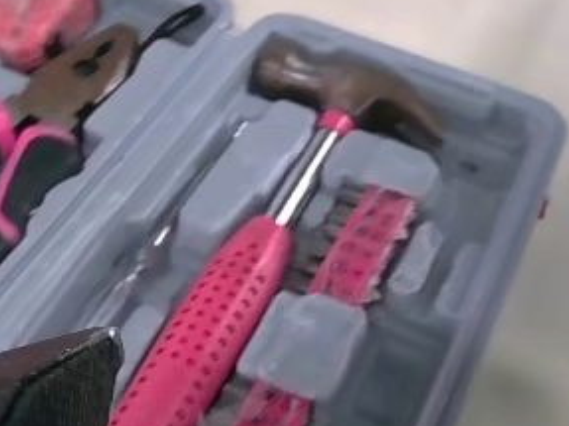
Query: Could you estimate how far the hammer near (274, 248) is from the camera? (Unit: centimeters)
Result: 23.4 centimeters
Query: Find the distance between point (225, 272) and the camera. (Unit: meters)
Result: 0.226 meters
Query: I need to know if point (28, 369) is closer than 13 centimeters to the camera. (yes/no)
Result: yes
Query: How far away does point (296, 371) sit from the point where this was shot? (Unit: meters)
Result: 0.205 meters
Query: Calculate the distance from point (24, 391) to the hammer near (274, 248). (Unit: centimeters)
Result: 16.1 centimeters
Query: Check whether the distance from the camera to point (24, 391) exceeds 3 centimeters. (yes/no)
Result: yes
